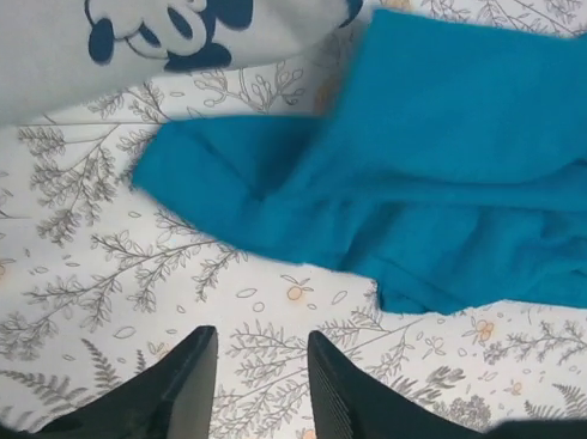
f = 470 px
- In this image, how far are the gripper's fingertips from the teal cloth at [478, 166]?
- About 167 millimeters
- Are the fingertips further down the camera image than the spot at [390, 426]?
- No
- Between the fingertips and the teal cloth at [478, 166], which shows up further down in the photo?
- The fingertips
